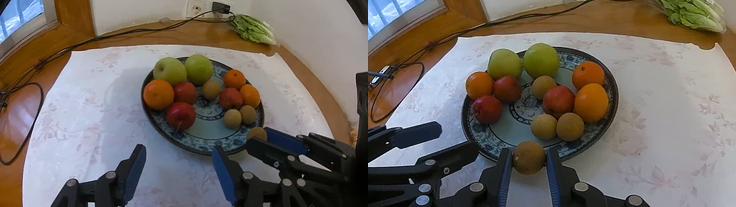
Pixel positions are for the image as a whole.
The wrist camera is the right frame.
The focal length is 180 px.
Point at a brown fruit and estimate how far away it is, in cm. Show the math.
Pixel: (529, 157)
Edge pixels: (529, 140), (529, 175)
Apparent size = 175 - 140 = 35 px
True size ≈ 2.4 cm
Distance = focal length * true size / apparent size = 180 * 2.4 / 35 = 12.3 cm
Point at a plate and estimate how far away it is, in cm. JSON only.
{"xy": [613, 98], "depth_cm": 16.5}
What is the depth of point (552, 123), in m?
0.158
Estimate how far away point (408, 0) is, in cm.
55.8
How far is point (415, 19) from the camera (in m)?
0.494
